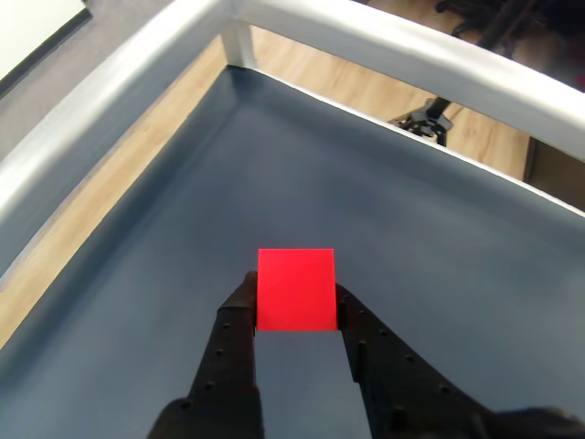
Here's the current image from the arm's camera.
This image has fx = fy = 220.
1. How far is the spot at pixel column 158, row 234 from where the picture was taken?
8.6 in.
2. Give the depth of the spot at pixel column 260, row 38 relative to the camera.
50.4 in.
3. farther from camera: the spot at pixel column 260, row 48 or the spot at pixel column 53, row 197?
The spot at pixel column 260, row 48.
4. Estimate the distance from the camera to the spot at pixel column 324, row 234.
8.7 in.
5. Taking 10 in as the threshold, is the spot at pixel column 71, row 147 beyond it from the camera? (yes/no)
No.
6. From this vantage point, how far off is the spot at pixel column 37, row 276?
36.5 in.
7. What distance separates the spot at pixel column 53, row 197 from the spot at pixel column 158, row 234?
3.2 in.
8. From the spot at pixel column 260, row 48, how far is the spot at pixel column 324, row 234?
56.4 in.
